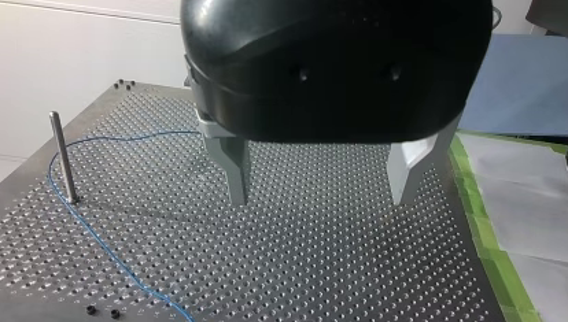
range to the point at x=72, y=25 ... 1497 millimetres
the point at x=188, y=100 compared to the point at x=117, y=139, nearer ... the point at x=117, y=139
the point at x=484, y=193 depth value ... 819 millimetres
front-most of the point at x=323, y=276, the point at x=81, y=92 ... the point at x=323, y=276
